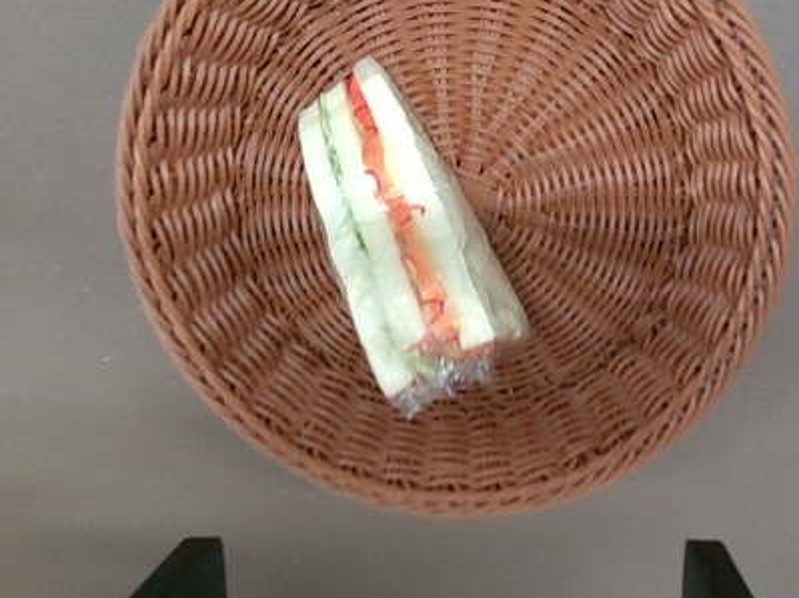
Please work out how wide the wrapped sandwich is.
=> 5.6 centimetres
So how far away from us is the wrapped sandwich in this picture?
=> 27.9 centimetres
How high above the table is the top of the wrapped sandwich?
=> 13.0 centimetres
